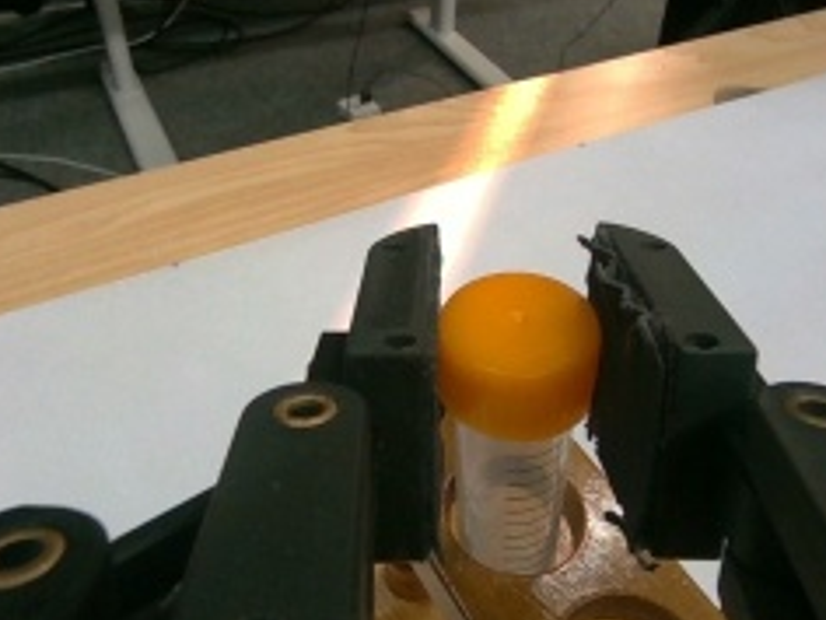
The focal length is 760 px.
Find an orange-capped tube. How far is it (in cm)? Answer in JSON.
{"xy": [519, 327], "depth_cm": 9.3}
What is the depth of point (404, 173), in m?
0.39
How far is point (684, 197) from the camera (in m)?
0.35
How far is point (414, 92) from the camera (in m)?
1.69
